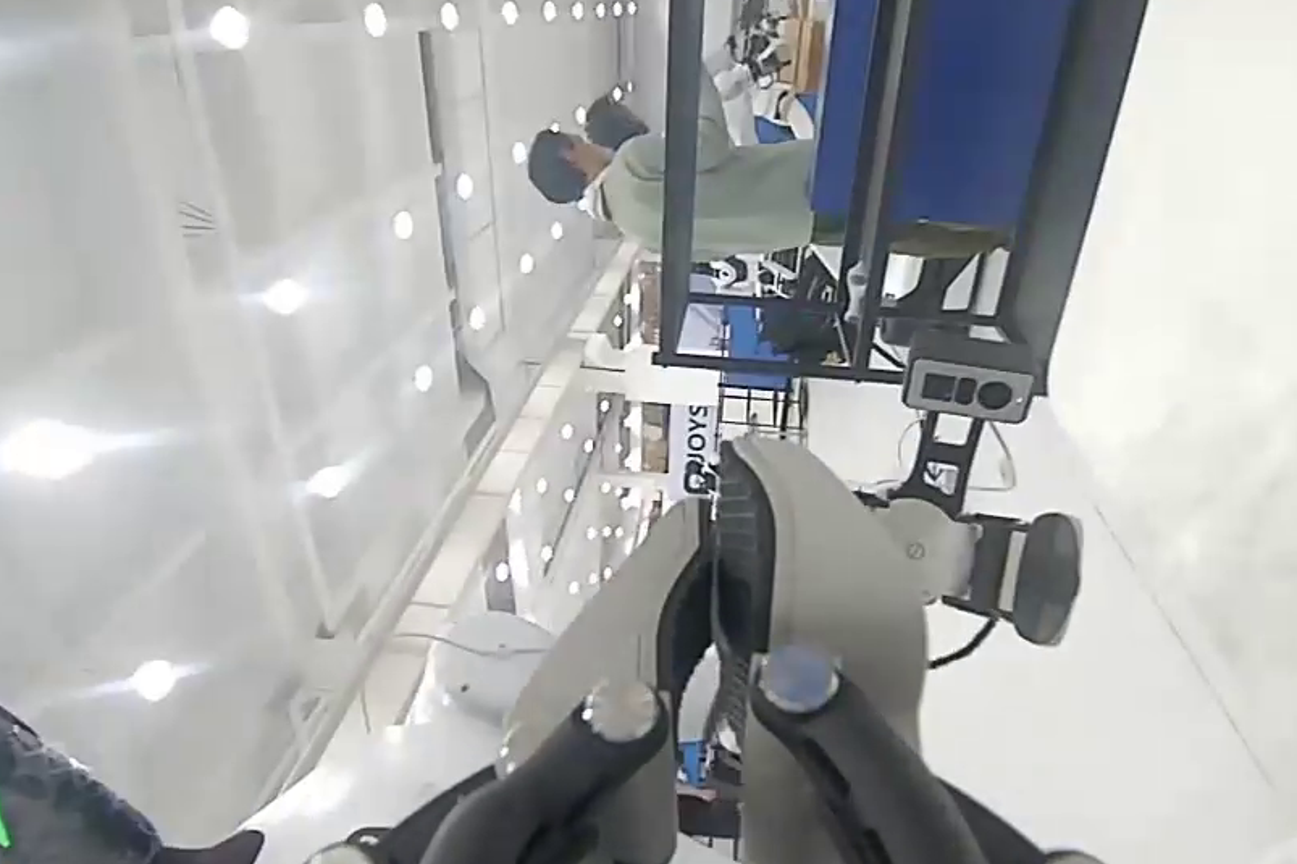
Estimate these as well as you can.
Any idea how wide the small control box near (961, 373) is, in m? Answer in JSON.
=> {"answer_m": 0.063}
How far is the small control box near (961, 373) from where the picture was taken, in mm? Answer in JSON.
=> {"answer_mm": 402}
